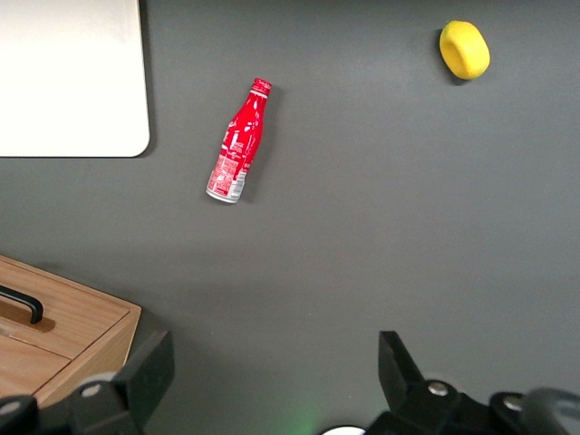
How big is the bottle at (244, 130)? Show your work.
Real size ~ 19.3 cm
Opposite edges: (220, 200), (263, 79)
Size in the image = sqrt((263 - 220)**2 + (200 - 79)**2) = 128 px
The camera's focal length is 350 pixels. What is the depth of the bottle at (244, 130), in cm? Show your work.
Distance = focal length * real size / size in the image = 350 * 19.3 / 128 = 52.8 cm
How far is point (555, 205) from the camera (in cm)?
56.5
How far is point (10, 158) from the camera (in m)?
0.573
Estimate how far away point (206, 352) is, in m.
0.629
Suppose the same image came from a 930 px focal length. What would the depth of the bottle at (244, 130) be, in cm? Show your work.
Distance = focal length * real size / size in the image = 930 * 19.3 / 128 = 140.2 cm
